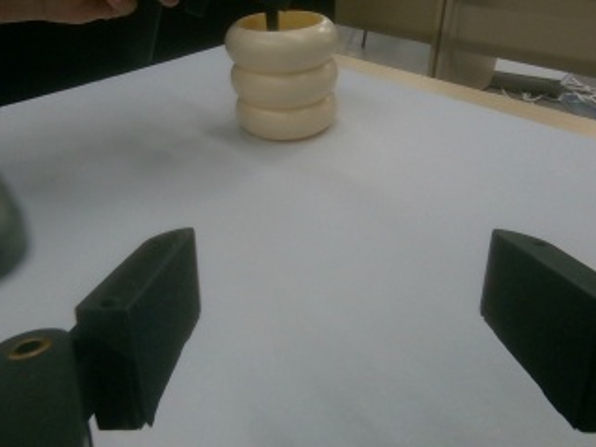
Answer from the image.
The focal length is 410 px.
1. What's the depth to the cup near column 282, row 79?
~0.353 m
2. Need depth of point column 298, row 144 from the camera.
~0.388 m
3. Please estimate how far the cup near column 282, row 79 lies from point column 298, row 144.
~0.063 m
4. Is the separation between point column 300, row 382 and the camera under 0.5 m? Write 1 for yes and 0 for no.
1
5. Looking at this photo, would you say point column 263, row 19 is nearer to the camera than point column 159, row 345? Write 1 for yes and 0 for no.
0
6. How far into the scene is point column 466, row 263, counting from the camera?
~0.257 m
7. How far from the camera would you say point column 487, row 133 is?
~0.389 m
8. Quick one: depth of point column 379, row 278?
~0.251 m
